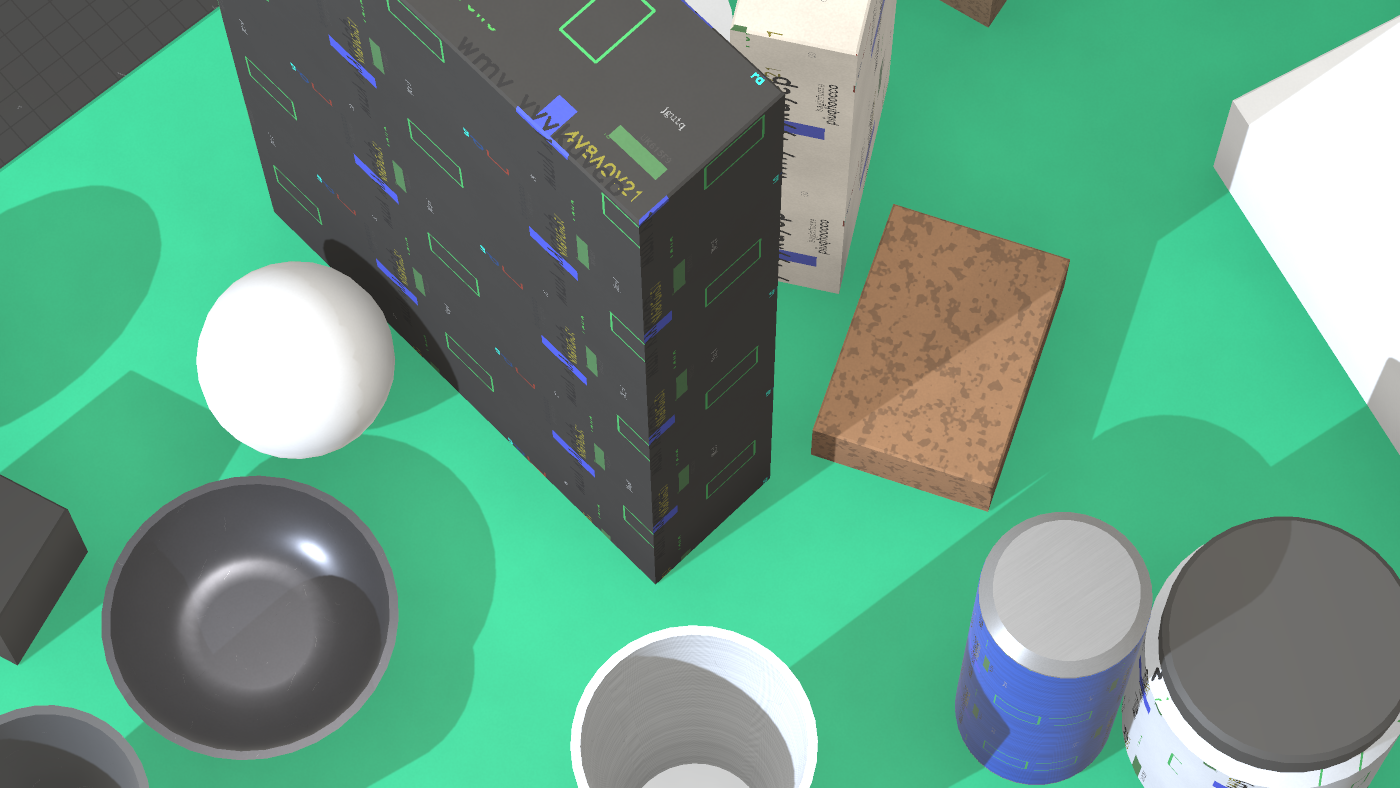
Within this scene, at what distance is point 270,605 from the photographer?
4.343ft

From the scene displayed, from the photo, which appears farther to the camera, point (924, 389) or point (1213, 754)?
point (924, 389)

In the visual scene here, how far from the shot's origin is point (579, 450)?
4.185 feet

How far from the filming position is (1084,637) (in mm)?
1183

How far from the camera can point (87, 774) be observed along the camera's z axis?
1.27 meters

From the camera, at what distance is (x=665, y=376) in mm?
1159

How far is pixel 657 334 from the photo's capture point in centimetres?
112.2

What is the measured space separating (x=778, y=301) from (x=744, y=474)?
0.08 metres

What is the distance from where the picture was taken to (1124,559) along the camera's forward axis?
3.910 feet

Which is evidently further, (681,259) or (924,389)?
(924,389)

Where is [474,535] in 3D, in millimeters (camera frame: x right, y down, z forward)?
(-77, 48, 1337)

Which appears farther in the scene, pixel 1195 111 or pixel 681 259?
pixel 1195 111

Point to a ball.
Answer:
(295, 360)

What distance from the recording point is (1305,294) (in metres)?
1.36

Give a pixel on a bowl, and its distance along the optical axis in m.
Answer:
(249,617), 1.322 m

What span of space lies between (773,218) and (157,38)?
3.728ft

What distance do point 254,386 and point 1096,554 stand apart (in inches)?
11.46

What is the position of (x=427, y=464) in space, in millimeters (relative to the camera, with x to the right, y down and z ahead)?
(-94, 24, 1346)

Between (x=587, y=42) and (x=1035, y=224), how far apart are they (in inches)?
13.98
